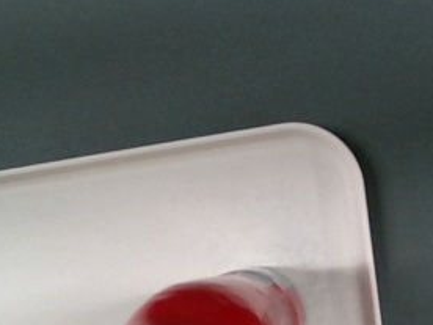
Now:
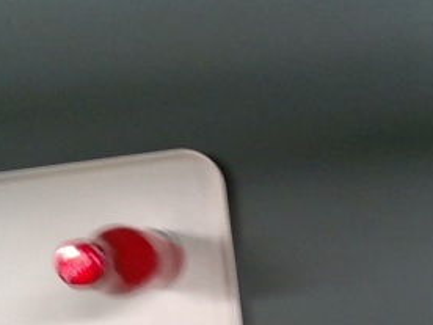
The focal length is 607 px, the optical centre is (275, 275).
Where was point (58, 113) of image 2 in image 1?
[76, 66]
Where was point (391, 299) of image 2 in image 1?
out of view
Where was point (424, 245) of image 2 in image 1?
out of view
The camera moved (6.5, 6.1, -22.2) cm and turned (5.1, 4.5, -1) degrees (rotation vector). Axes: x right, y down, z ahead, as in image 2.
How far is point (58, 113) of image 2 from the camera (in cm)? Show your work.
Match in image 1: (76, 66)
Lens distortion: small
With the camera's turn undone = (76, 66) rotated by (-5.1, -4.5, 1) degrees = (31, 116)
Parallax in x = 31 - 58 = -27 px
Pixels from centre = 31 - 275 = -244 px
Depth = (focal length · move right - pixels from centre · move ahead) / parallax = (607 · 6.5 - (-244) · (-22.2)) / (-27) = (3945.5 - 5416.8) / (-27) = -1471.3 / (-27) = 54.5 cm
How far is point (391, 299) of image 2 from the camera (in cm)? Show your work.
Match in image 1: out of view, so can't triangulate
Depth ≈ 53.4 cm
